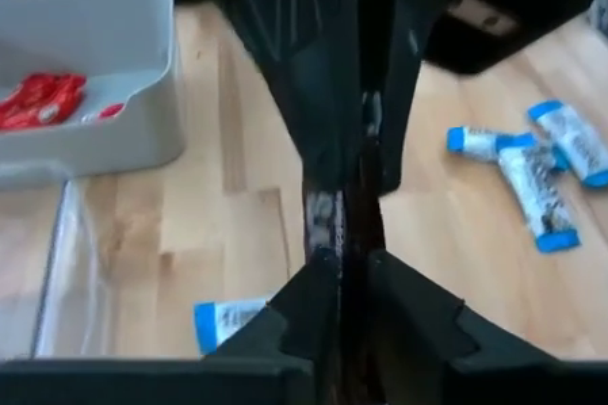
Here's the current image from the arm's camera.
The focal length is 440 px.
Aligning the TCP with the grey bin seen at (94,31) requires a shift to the left.
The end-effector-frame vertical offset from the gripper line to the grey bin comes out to 0.056 m up.
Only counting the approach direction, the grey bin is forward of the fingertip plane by 0.306 m.
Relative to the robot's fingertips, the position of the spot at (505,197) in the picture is higher.
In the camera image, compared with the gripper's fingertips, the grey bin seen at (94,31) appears higher.
